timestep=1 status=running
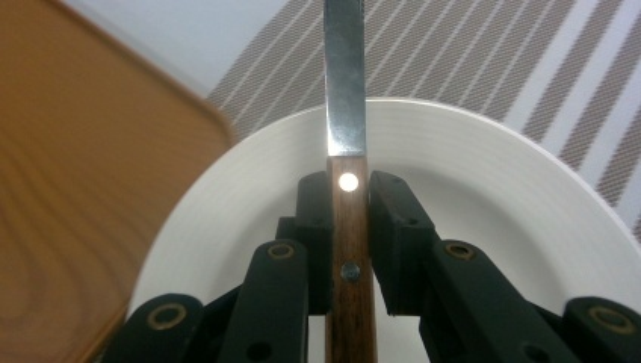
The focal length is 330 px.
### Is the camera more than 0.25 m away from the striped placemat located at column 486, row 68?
no

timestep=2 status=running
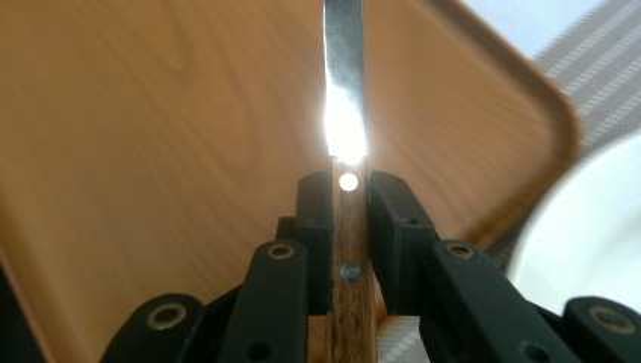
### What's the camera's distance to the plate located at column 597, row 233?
0.130 m

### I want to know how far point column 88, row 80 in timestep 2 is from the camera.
0.191 m

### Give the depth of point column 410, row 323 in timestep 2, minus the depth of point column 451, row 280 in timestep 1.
0.090 m

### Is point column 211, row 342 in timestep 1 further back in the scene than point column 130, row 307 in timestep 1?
no

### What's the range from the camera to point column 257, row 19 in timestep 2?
0.196 m

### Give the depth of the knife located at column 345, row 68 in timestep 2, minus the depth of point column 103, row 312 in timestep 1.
-0.069 m

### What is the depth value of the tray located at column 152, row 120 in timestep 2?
0.182 m

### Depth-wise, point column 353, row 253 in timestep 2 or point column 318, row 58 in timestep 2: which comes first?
point column 353, row 253 in timestep 2

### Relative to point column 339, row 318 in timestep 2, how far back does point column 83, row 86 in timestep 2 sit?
0.109 m

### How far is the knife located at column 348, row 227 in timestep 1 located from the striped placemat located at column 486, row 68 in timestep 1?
0.156 m

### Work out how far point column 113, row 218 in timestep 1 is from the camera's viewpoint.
0.179 m

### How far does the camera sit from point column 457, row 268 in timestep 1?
0.064 m

